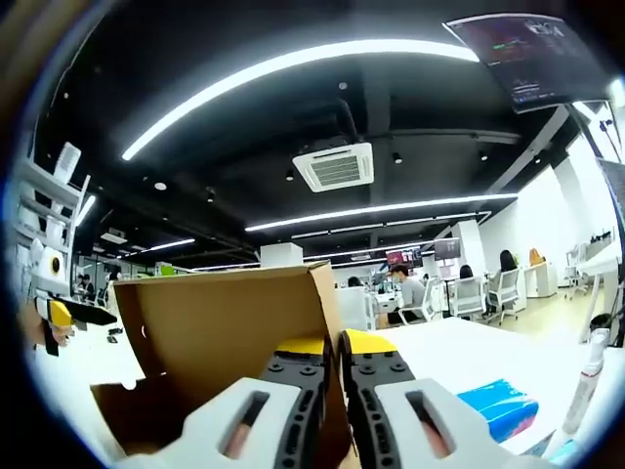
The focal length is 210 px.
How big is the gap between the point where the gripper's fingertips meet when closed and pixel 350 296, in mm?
1025

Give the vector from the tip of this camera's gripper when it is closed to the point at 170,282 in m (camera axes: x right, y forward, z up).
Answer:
(-0.154, 0.013, 0.015)

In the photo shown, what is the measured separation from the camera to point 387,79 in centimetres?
156.4

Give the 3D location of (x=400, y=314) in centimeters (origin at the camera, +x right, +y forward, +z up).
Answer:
(88.5, 233.6, -94.6)

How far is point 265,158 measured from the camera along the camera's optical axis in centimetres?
247.1

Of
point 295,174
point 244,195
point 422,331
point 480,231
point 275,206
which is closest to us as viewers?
point 422,331

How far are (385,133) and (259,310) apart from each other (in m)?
2.652

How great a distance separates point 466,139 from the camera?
88.20 inches

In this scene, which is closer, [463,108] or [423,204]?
[463,108]

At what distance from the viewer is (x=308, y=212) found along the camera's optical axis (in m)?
3.932

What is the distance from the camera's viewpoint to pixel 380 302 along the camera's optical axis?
2.779 meters

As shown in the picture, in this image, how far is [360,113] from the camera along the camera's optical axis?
78.80 inches

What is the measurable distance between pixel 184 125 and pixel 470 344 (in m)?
2.900

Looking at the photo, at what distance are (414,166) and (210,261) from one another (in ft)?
17.691

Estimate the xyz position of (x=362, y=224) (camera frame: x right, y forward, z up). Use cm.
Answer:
(73.8, 456.1, 30.9)

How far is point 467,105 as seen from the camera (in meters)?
1.713

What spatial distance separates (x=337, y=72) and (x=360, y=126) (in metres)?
0.783

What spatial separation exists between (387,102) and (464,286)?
260.3 centimetres

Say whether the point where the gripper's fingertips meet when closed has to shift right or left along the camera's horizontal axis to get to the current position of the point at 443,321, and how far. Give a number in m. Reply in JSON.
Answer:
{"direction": "right", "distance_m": 0.546}

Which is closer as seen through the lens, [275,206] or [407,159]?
[407,159]

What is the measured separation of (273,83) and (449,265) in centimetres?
364.4

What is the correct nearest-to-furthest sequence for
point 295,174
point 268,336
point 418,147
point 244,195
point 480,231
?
1. point 268,336
2. point 418,147
3. point 295,174
4. point 244,195
5. point 480,231

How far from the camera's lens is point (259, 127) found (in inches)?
78.61

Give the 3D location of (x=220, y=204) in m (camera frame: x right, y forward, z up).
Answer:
(-1.962, 3.285, 0.599)

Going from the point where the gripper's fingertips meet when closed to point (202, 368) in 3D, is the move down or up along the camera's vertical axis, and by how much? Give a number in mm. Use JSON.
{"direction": "down", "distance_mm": 63}

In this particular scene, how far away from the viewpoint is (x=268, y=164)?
8.495ft
